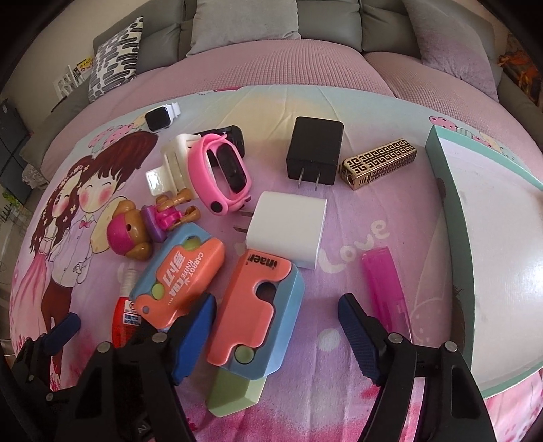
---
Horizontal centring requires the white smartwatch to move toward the right.
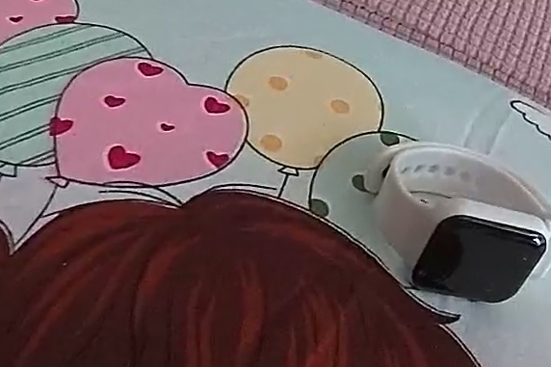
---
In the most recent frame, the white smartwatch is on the right.
